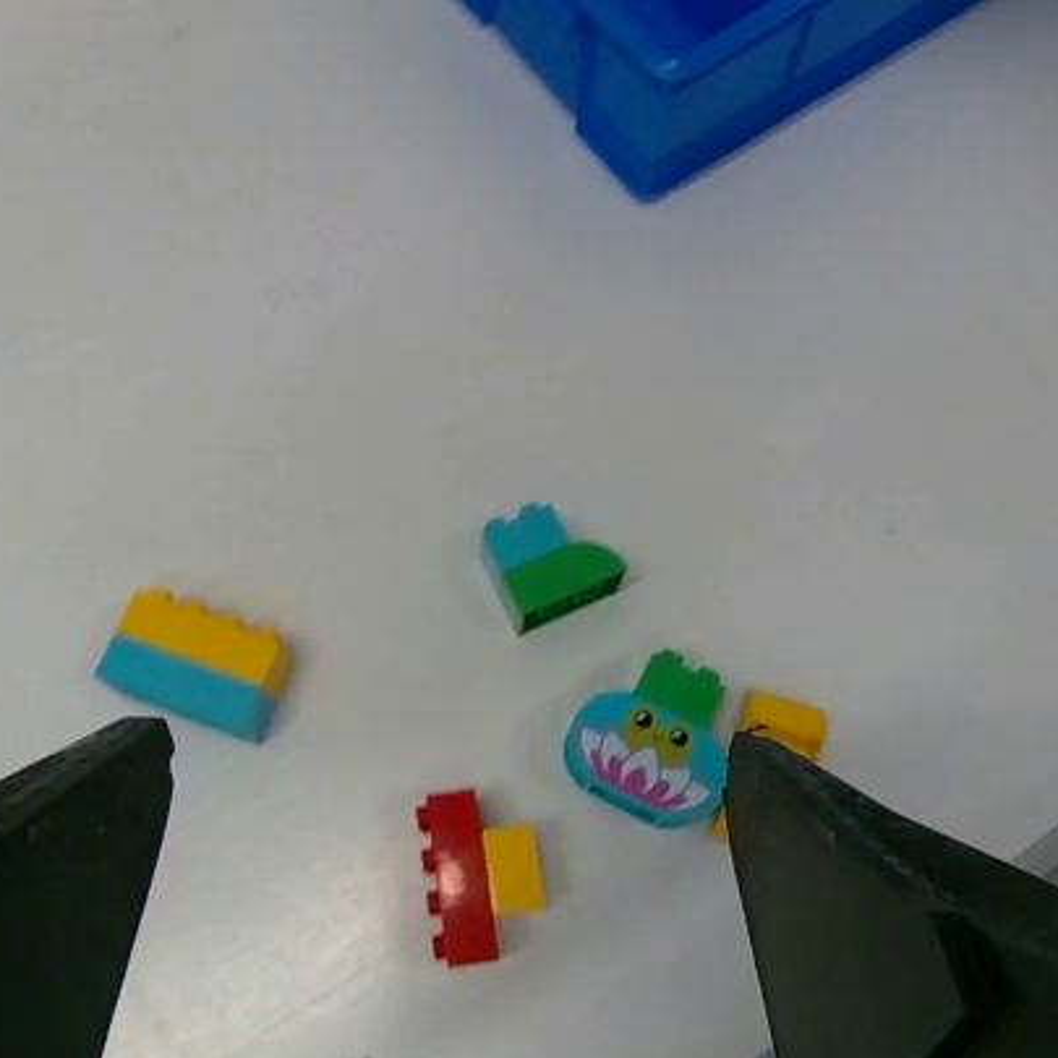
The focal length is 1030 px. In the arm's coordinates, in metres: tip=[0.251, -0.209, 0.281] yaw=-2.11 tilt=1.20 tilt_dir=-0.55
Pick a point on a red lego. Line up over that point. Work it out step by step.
Red lego: pixel (450, 816)
Where the gripper would land: (452, 884)
Offset right in the picture ≈ -0.001 m
Offset up in the picture ≈ 0.025 m
Picture right, in the arm's axes = (cos(yaw), sin(yaw)) = (cos(-2.11), sin(-2.11)) = (-0.513, -0.858)
Picture up, in the arm's axes = (-sin(yaw), cos(yaw)) = (0.858, -0.513)
Move = offset right × picture right + offset up × picture up = -0.001 × (-0.513, -0.858) + 0.025 × (0.858, -0.513) = (0.022, -0.012) m
Goal = tip + move = (0.251, -0.209) + (0.022, -0.012) = (0.273, -0.221) m
Distance to move = √(0.022² + (-0.012)²) = 0.025 m
Lined up to begin with (within 0.02 m)? 0.025 ≥ 0.02, so no
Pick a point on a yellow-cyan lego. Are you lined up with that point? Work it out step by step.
Yellow-cyan lego: pixel (207, 638)
Where the gripper would land: (452, 884)
Offset right in the picture ≈ -0.097 m
Offset up in the picture ≈ 0.092 m
Picture right, in the arm's axes = (cos(yaw), sin(yaw)) = (cos(-2.11), sin(-2.11)) = (-0.513, -0.858)
Picture up, in the arm's axes = (-sin(yaw), cos(yaw)) = (0.858, -0.513)
Move = offset right × picture right + offset up × picture up = -0.097 × (-0.513, -0.858) + 0.092 × (0.858, -0.513) = (0.129, 0.036) m
Goal = tip + move = (0.251, -0.209) + (0.129, 0.036) = (0.380, -0.173) m
Distance to move = √(0.129² + 0.036²) = 0.134 m
Lined up (within 0.02 m)? 0.134 ≥ 0.02, so no
